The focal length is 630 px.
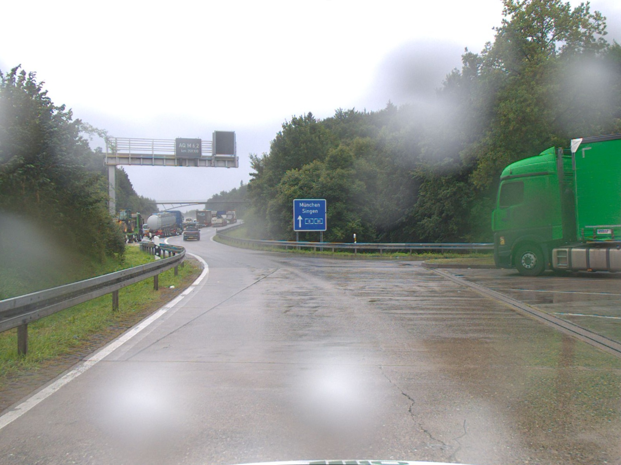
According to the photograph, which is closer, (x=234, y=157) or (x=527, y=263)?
(x=527, y=263)

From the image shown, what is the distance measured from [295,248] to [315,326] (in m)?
34.8

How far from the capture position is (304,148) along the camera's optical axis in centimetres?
5887

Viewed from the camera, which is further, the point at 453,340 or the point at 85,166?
the point at 85,166

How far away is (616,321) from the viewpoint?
10127 millimetres

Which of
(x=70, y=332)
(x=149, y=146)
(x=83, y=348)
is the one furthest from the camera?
(x=149, y=146)

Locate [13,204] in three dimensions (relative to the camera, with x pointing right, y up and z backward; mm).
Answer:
(-8022, 734, -17141)

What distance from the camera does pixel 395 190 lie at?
65828 mm

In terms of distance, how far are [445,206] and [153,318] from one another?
4201 centimetres

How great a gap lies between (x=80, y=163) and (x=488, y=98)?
1510 centimetres

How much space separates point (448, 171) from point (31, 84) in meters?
40.4

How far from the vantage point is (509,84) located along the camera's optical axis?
75.7ft

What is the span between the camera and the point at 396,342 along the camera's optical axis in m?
8.41

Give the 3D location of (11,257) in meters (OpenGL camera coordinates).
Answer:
(-7.26, -0.58, -15.42)

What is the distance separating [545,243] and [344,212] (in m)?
32.4

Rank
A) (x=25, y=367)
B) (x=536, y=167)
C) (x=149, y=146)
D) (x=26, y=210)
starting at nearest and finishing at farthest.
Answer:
(x=25, y=367) → (x=26, y=210) → (x=536, y=167) → (x=149, y=146)

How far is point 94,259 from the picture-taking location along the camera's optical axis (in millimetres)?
21652

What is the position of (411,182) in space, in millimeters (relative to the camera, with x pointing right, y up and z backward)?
(9611, 4559, -59532)

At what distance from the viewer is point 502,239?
20.7 metres

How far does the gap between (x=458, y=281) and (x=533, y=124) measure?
734 cm

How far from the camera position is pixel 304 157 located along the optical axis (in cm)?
6149

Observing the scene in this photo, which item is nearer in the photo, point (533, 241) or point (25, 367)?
point (25, 367)

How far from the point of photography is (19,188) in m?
16.1
